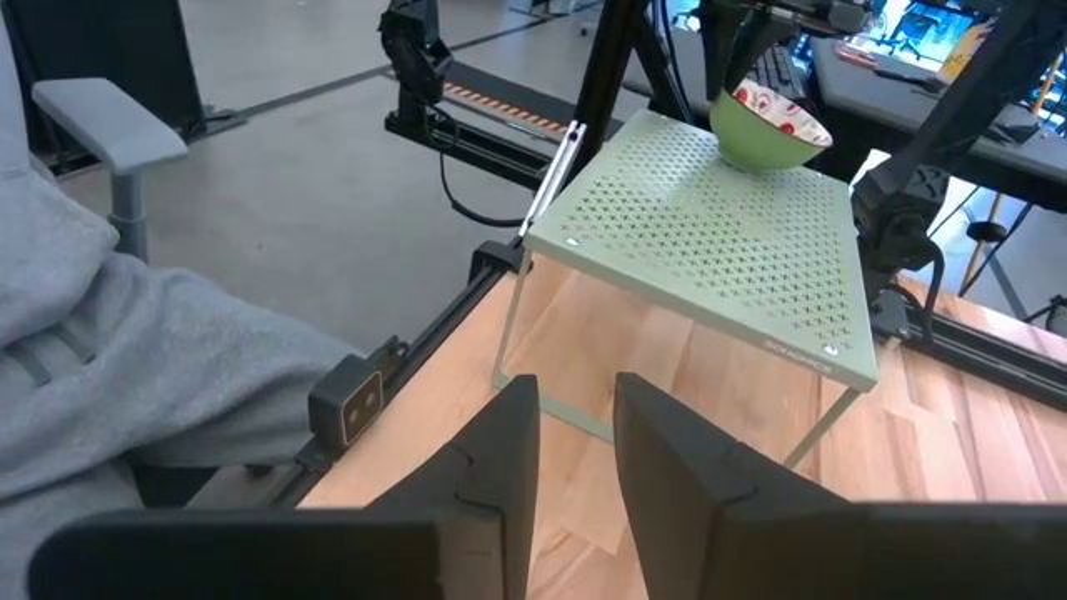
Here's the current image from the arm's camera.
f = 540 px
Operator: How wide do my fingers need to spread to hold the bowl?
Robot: approx. 3.7 inches
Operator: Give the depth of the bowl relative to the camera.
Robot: approx. 18.2 inches
